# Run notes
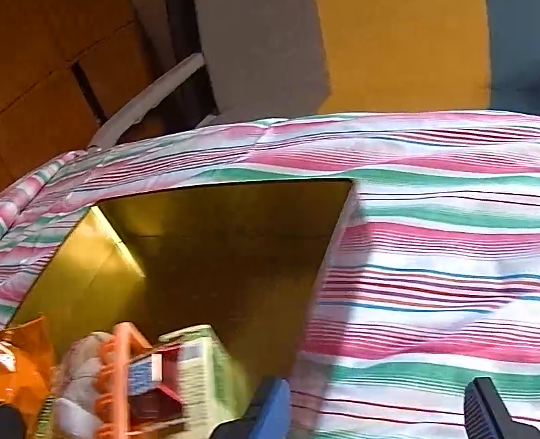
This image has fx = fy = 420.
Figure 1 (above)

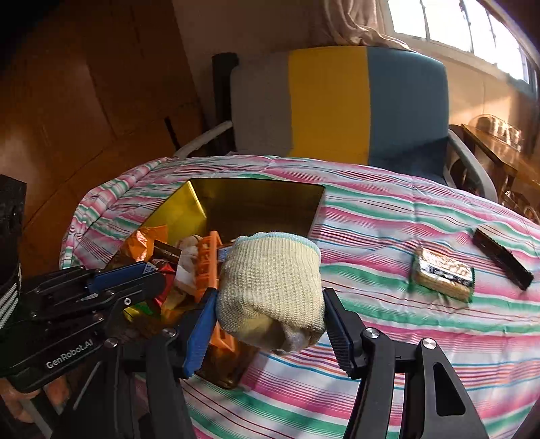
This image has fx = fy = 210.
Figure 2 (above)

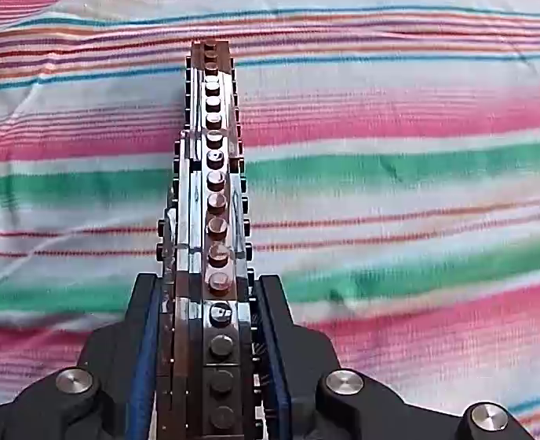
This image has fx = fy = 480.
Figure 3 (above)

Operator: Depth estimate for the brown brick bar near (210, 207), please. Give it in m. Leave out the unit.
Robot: 0.125
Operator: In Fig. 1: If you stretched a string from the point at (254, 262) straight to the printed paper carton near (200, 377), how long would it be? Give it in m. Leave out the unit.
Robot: 0.124
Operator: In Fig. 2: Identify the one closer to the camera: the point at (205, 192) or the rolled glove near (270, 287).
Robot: rolled glove near (270, 287)
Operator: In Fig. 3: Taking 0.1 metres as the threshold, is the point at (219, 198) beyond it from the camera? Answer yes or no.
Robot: Yes.
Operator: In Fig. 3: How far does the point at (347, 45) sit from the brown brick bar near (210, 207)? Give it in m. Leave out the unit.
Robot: 0.108
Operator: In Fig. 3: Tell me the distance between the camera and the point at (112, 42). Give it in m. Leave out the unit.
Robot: 0.193
